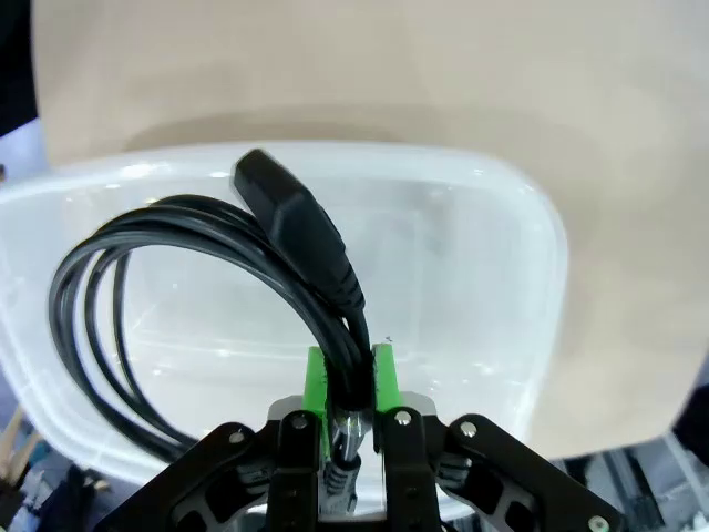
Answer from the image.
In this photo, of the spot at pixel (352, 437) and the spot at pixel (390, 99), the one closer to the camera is the spot at pixel (352, 437).
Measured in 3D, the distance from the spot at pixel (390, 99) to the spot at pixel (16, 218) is 258 millimeters.
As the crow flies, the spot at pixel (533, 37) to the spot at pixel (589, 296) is 193 millimeters.
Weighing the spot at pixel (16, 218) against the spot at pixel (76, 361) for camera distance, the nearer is the spot at pixel (76, 361).
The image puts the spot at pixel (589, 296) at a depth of 274 millimeters.
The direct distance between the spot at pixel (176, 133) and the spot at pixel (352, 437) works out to 222 millimeters.
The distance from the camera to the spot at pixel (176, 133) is 244 millimeters.
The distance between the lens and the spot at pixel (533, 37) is 202 millimeters.
